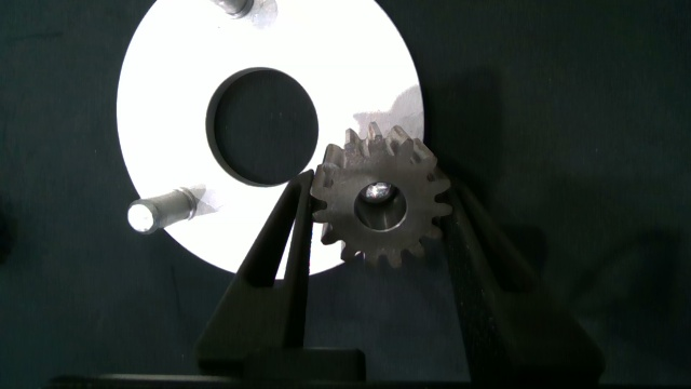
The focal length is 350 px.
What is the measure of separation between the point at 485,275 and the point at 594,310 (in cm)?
11.0

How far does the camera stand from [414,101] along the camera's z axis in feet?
0.45

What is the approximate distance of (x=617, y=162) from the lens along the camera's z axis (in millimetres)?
140

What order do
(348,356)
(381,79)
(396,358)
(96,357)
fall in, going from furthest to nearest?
(96,357) > (396,358) > (381,79) > (348,356)

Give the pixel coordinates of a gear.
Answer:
[379, 205]

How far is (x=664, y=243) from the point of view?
143mm

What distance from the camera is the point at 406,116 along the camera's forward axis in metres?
0.14

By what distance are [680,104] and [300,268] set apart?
0.16m

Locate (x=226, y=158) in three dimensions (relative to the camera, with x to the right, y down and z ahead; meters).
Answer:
(-0.054, -0.016, 0.158)

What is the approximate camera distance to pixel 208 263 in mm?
171

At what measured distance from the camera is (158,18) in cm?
14.3

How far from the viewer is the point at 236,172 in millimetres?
158

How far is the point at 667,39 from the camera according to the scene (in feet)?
0.43

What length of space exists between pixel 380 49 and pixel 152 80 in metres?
0.10

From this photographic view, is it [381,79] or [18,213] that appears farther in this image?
[18,213]

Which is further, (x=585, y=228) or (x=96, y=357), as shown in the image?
(x=96, y=357)

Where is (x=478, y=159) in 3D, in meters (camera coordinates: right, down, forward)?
(0.056, -0.015, 0.146)

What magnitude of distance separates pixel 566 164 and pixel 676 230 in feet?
0.17
